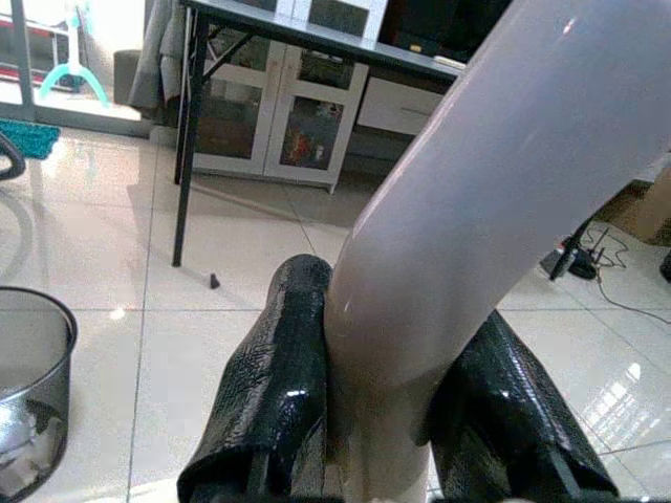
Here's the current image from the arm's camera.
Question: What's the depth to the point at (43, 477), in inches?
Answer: 26.0 inches

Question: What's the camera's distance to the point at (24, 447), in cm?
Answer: 58.8 centimeters

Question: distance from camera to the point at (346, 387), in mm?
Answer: 65 millimeters

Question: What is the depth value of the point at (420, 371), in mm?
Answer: 62 millimeters

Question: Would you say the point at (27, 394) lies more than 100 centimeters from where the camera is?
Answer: Nope

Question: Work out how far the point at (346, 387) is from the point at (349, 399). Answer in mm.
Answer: 2 millimeters

